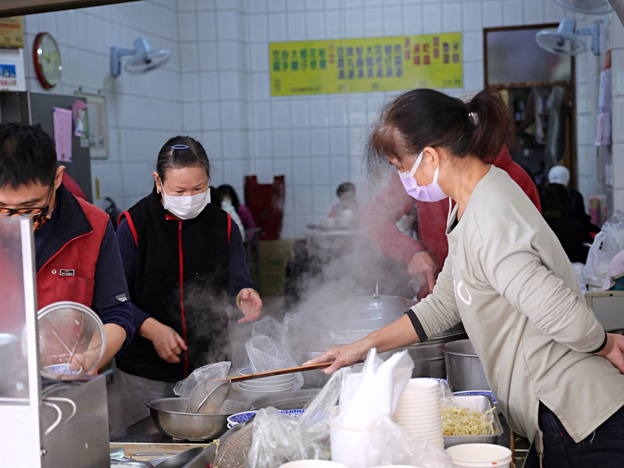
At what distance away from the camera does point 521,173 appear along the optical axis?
2.55m

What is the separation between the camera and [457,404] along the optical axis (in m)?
1.76

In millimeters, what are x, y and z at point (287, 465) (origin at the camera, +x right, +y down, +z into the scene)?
(-49, 470, 1326)

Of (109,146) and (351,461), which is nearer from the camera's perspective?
(351,461)

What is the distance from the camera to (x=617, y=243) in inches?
146

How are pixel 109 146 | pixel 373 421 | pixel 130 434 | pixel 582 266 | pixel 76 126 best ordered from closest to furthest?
1. pixel 373 421
2. pixel 130 434
3. pixel 582 266
4. pixel 76 126
5. pixel 109 146

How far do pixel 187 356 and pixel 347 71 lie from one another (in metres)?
5.66

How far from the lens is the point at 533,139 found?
26.4 feet

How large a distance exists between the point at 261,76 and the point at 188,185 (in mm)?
5644

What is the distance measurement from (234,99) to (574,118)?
3.95 meters

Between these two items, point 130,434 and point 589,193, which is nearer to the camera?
point 130,434

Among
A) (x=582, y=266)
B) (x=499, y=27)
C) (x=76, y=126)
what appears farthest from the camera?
(x=499, y=27)

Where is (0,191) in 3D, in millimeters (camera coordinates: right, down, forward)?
(-732, -100, 1546)

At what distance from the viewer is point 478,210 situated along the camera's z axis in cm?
155

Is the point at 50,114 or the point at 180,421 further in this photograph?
the point at 50,114

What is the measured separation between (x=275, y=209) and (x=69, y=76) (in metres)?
2.87

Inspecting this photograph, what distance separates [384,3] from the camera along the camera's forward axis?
24.5ft

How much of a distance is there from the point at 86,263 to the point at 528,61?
7.04 metres

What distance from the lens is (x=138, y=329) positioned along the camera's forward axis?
2.47 metres

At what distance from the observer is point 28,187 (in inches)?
61.3

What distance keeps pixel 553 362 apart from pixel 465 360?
0.47m

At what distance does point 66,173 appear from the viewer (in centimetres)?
476

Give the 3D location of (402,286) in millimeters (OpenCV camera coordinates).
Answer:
(424, 245, 3054)
